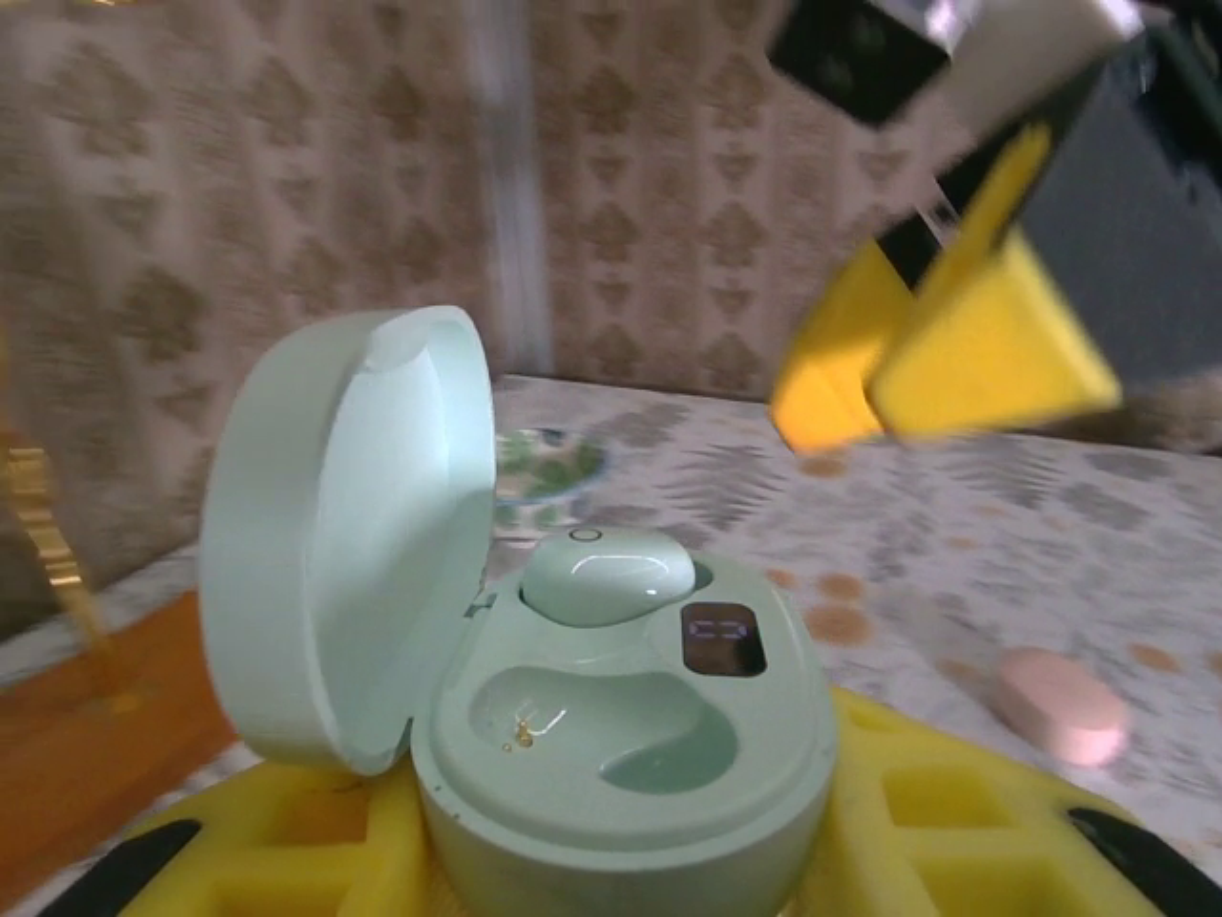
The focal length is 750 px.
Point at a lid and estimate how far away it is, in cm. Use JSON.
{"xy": [346, 535], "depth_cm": 6.8}
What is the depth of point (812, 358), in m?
0.20
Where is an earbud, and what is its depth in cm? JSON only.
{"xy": [587, 577], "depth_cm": 8.8}
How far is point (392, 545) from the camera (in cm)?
7.7
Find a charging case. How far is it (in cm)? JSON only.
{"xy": [621, 797], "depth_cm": 5.7}
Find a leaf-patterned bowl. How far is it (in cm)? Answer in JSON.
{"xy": [548, 469], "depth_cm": 56.8}
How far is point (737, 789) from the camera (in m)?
0.06
